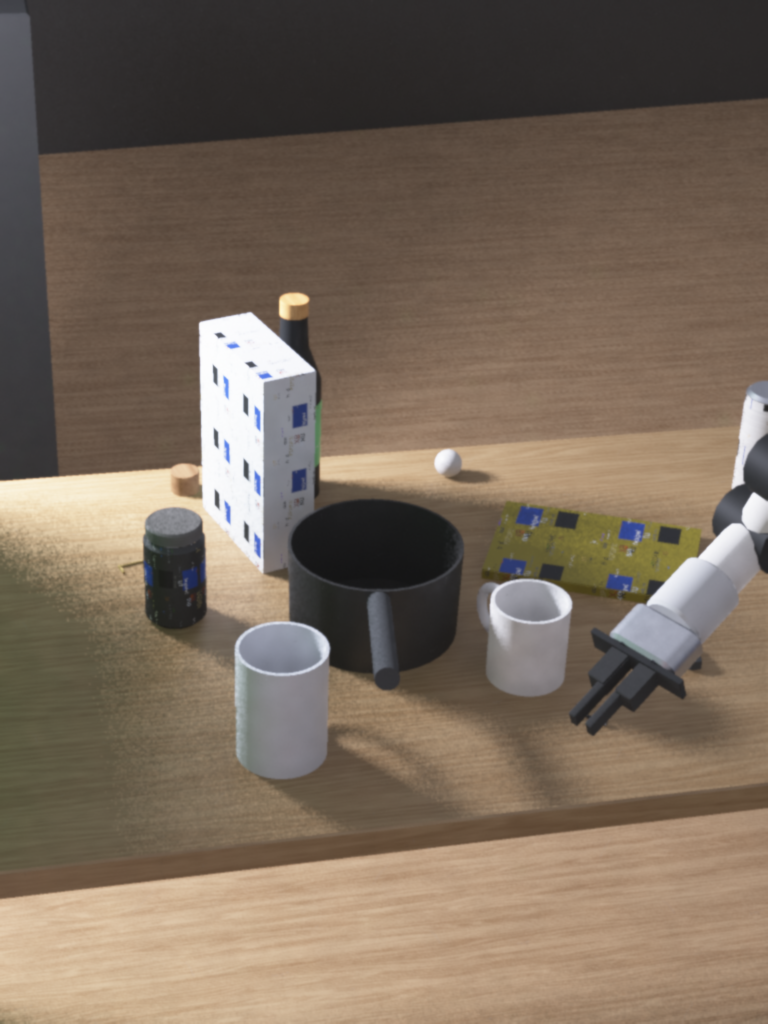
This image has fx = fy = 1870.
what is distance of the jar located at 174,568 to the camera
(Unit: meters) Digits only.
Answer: 1.79
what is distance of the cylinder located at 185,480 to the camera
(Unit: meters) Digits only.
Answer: 2.04
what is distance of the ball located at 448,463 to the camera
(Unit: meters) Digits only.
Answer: 2.09
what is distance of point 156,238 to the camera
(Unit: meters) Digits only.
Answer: 4.66
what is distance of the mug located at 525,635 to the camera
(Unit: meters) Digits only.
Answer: 1.72
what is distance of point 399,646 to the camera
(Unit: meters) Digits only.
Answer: 1.77
